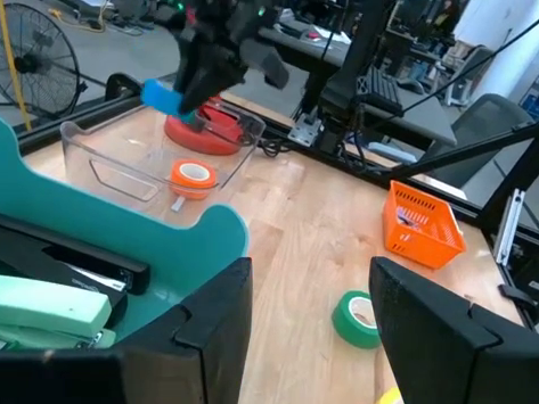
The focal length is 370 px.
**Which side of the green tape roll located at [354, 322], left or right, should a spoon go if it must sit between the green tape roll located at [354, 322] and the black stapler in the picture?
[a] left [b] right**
[a]

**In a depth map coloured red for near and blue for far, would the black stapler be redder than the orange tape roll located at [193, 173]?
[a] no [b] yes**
[b]

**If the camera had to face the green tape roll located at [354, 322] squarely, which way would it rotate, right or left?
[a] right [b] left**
[a]

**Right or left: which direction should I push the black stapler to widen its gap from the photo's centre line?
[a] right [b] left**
[b]

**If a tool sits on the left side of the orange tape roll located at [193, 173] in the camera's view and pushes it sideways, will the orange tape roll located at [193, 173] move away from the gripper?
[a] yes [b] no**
[b]

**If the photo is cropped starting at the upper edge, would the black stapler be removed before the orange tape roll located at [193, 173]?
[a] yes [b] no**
[b]

